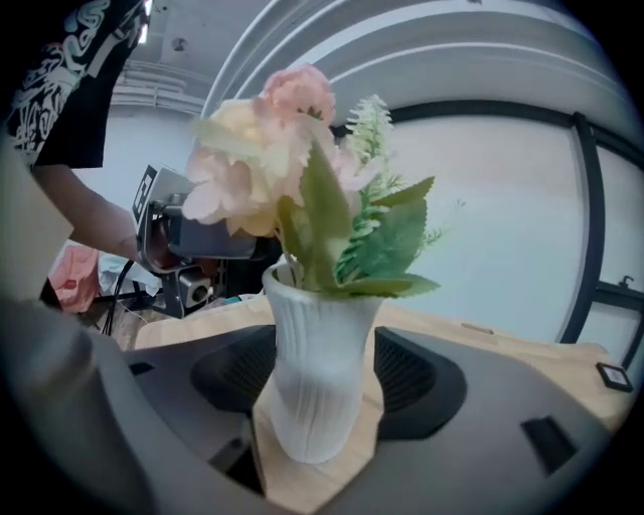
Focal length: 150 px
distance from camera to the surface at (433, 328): 15 inches
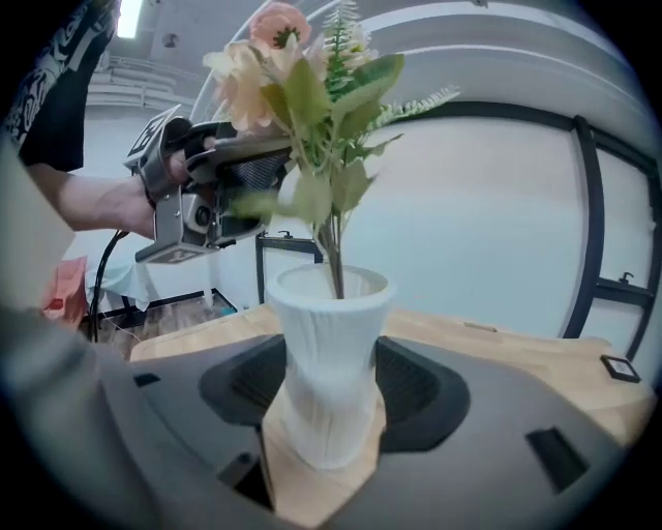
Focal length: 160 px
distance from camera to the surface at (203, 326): 15 inches
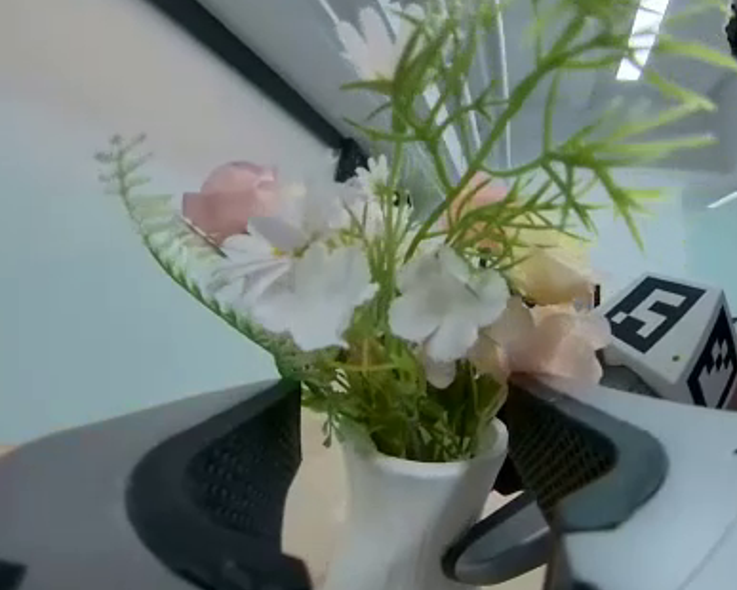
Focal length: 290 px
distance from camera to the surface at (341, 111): 44 inches
